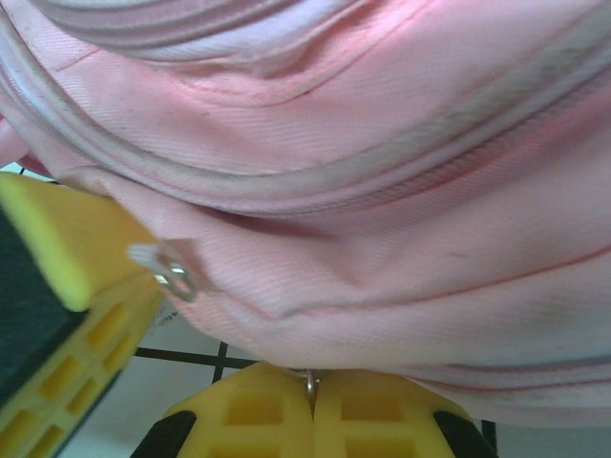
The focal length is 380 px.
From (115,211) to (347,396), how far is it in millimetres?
64

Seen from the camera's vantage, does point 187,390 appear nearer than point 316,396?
No

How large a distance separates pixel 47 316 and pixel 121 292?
0.014 meters

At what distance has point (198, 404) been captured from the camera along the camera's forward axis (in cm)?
6.6

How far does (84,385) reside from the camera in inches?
3.06

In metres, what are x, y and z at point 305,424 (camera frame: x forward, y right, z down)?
(0.060, 0.000, 0.031)

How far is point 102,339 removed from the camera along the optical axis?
2.94 inches

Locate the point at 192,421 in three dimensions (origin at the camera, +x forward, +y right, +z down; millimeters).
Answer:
(61, -18, 31)

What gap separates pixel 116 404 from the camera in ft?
0.533

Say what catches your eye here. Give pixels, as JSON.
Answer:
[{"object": "small metal ring", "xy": [308, 377]}]

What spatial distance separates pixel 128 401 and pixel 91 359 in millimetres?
104

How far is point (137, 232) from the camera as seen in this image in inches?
3.42

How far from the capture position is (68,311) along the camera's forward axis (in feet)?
0.206

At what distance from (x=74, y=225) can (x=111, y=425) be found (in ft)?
0.414

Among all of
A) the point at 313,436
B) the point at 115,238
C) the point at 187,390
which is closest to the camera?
the point at 313,436

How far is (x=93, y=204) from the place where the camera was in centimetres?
8.1

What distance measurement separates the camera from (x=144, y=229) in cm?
8.9

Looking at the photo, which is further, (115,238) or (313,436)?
(115,238)
